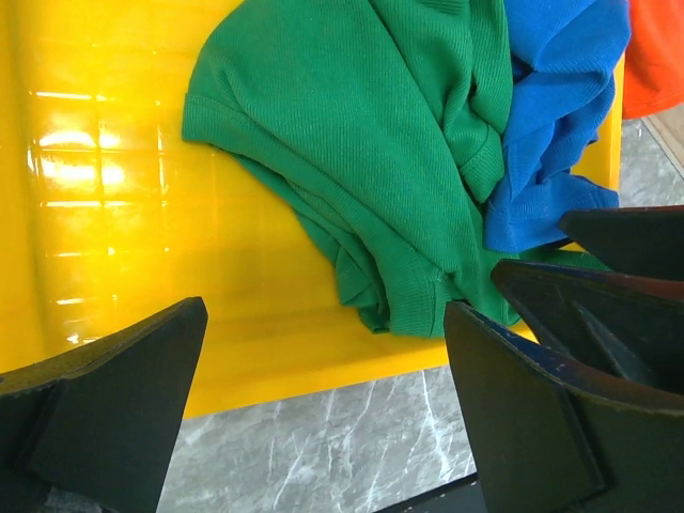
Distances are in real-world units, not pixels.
Going straight from the spot at x=586, y=324 to the spot at x=150, y=186 covers 216 mm.
The spot at x=114, y=305 has a depth from the camera of 221 mm.
The scene depth at the spot at x=652, y=53 is 309 mm.
